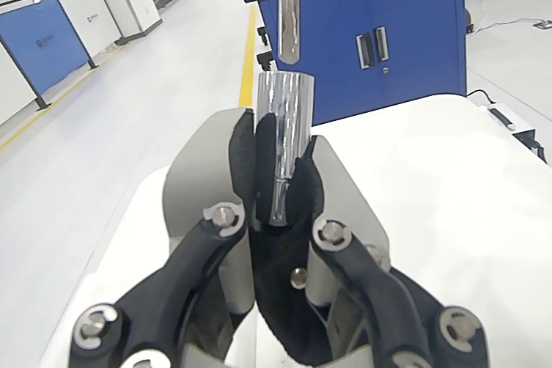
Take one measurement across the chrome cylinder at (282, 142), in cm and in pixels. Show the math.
Physical size: about 5.0 cm
Edges: (279, 225), (286, 71)
Size in the image = sqrt((286 - 279)^2 + (225 - 71)^2) = 154 px
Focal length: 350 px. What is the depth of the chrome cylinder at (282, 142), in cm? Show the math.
Depth = focal length * physical size / size in the image = 350 * 5.0 / 154 = 11.4 cm
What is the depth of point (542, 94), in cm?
163.0
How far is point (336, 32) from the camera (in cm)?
109.6
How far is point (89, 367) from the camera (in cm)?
6.4
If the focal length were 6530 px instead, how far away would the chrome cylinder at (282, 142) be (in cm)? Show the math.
Depth = focal length * physical size / size in the image = 6530 * 5.0 / 154 = 212.0 cm
